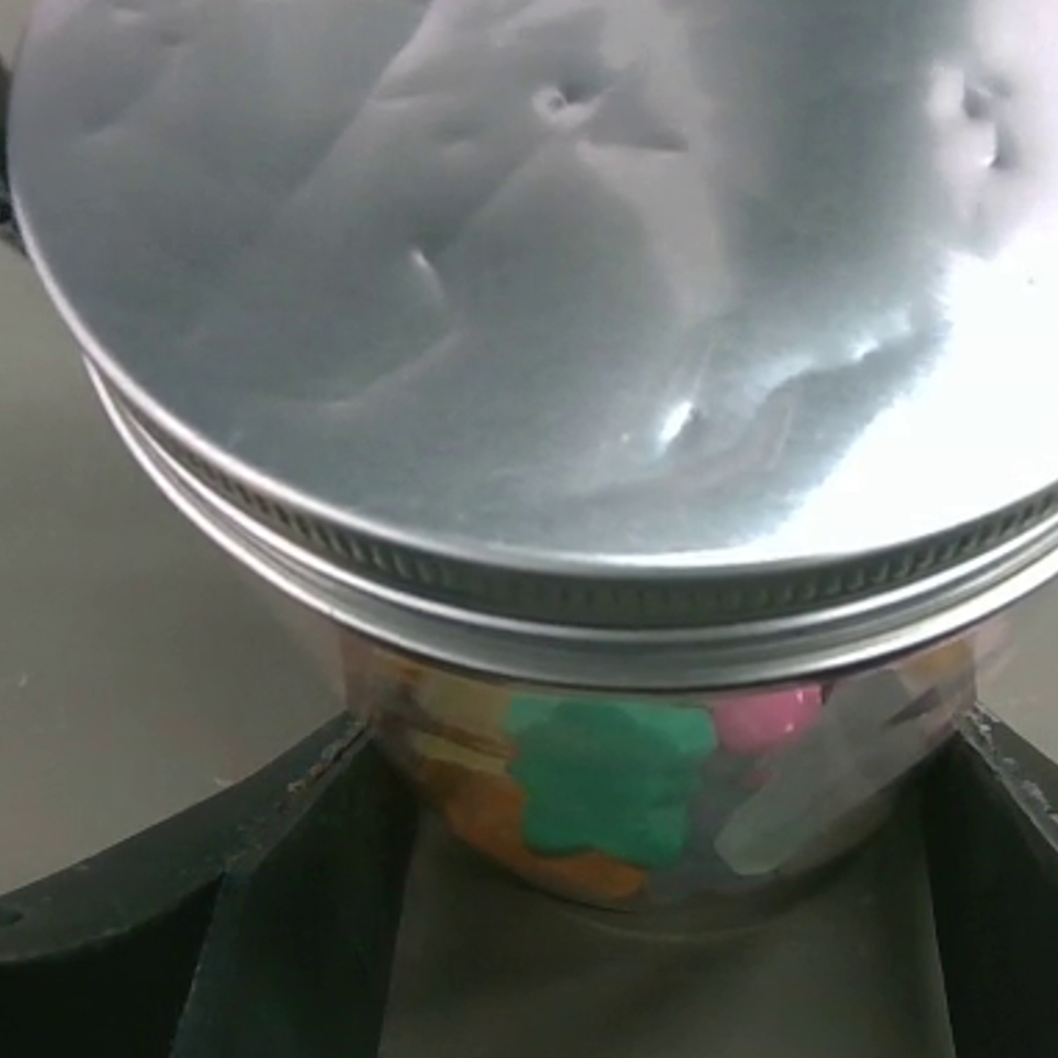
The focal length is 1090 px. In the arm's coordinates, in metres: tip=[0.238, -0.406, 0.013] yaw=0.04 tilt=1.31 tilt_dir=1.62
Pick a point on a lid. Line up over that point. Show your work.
Lid: pixel (709, 287)
Where the gripper would land: (665, 721)
Offset right in the picture ≈ 0.008 m
Offset up in the picture ≈ -0.005 m (measured parallel to the ground, though from here the point appears above the landing spot)
Picture right, in the arm's axes = (cos(yaw), sin(yaw)) = (cos(0.04), sin(0.04)) = (0.999, 0.040)
Picture up, in the arm's axes = (-sin(yaw), cos(yaw)) = (-0.040, 0.999)
Move = offset right * picture right + offset up * picture up = 0.008 * (0.999, 0.040) + (-0.005) * (-0.040, 0.999) = (0.008, -0.005) m
Goal = tip + move = (0.238, -0.406) + (0.008, -0.005) = (0.246, -0.411) m
Distance to move = sqrt(0.008^2 + (-0.005)^2) = 0.009 m
Lined up already (within 0.02 m)? 0.009 < 0.02, so yes
